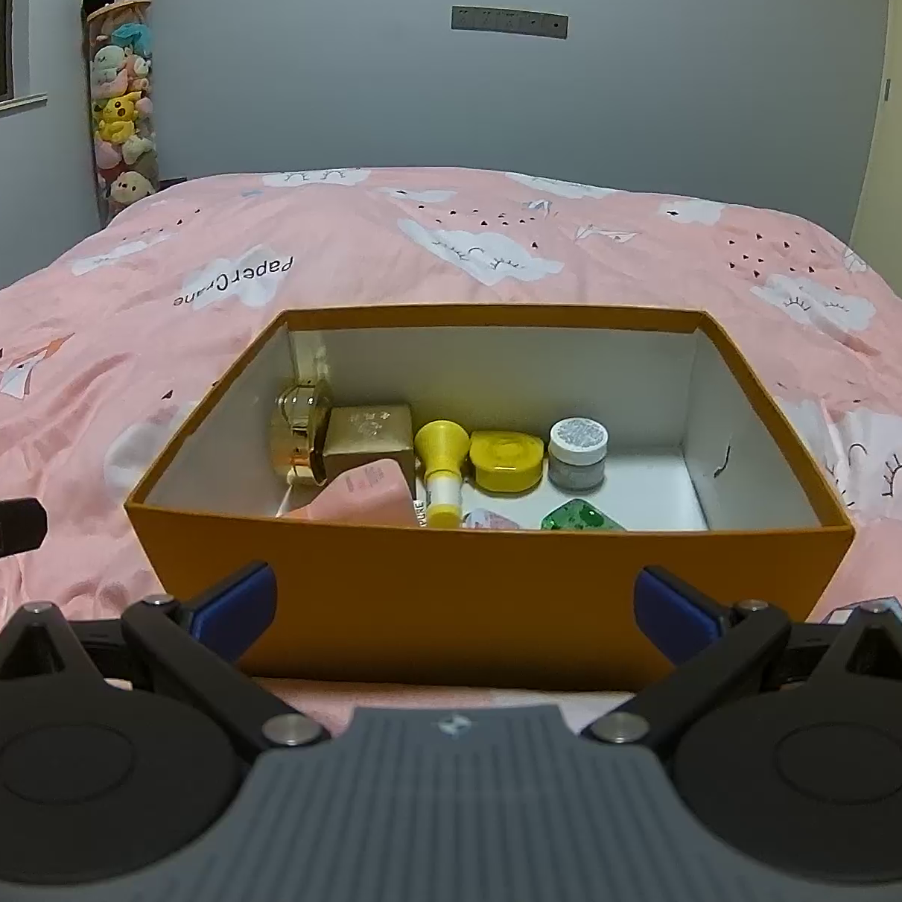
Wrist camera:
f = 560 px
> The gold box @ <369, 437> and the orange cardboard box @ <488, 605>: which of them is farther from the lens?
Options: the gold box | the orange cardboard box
the gold box
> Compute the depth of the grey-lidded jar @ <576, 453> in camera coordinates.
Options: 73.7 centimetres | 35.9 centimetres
35.9 centimetres
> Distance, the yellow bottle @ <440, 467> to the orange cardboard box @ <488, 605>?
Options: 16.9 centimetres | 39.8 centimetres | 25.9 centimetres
16.9 centimetres
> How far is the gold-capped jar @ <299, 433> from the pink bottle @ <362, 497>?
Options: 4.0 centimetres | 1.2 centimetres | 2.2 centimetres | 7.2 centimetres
7.2 centimetres
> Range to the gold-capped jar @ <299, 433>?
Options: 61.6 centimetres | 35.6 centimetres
35.6 centimetres
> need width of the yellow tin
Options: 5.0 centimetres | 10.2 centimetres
5.0 centimetres
